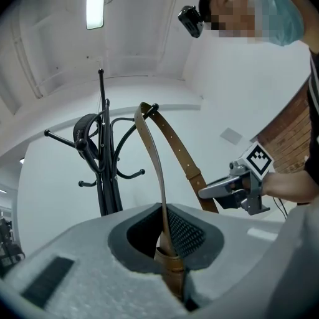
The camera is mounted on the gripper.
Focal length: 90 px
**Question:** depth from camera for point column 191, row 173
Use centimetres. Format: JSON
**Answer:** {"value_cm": 23.3}

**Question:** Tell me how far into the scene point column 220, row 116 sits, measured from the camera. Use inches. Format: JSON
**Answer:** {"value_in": 41.3}

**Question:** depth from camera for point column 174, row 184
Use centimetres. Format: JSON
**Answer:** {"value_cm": 64.3}

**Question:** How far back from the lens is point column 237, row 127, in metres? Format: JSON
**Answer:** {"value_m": 0.867}

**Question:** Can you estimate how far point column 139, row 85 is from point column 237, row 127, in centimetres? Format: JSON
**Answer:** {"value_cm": 149.0}

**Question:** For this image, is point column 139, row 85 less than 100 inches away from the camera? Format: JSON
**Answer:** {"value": true}

